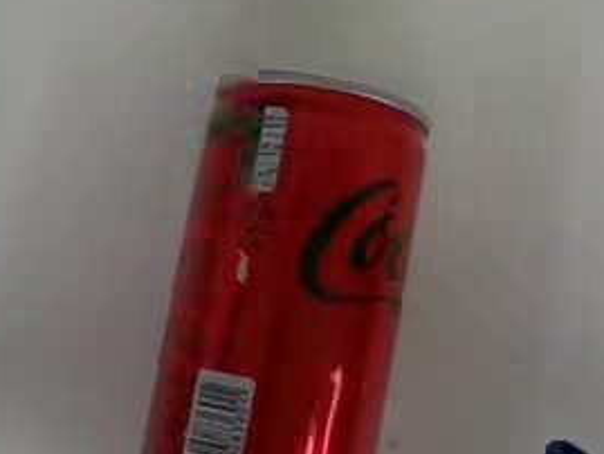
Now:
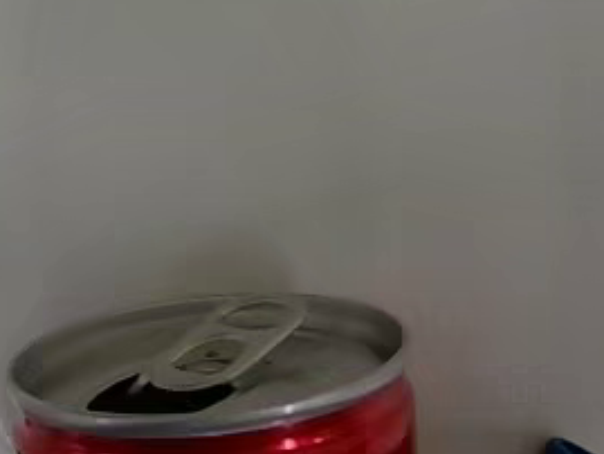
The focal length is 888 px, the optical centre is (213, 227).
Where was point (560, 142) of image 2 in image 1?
[525, 93]
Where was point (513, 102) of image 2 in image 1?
[505, 66]
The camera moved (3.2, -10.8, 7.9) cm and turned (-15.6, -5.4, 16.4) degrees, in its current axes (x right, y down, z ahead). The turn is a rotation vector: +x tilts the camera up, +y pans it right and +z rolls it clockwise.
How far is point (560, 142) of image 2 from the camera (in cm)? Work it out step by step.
Match in image 1: (525, 93)
Lens distortion: small
Corrected for the turn = (525, 93) rotated by (15.6, 5.4, -16.4) degrees = (563, -291)
Parallax in y = -291 - 142 = -433 px
Pixels from centre = -291 - 227 = -518 px
Depth = (focal length * move down - pixels from centre * move ahead) / parallax = (888 * (-10.8) - (-518) * 7.9) / (-433) = (-9590.4 - (-4092.2)) / (-433) = -5498.2 / (-433) = 12.7 cm
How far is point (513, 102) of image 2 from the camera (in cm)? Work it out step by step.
Match in image 1: (505, 66)
Lens distortion: small
Corrected for the turn = (505, 66) rotated by (15.6, 5.4, -16.4) degrees = (534, -317)
Parallax in y = -317 - 102 = -419 px
Pixels from centre = -317 - 227 = -544 px
Depth = (focal length * move down - pixels from centre * move ahead) / parallax = (888 * (-10.8) - (-544) * 7.9) / (-419) = (-9590.4 - (-4297.6)) / (-419) = -5292.8 / (-419) = 12.6 cm
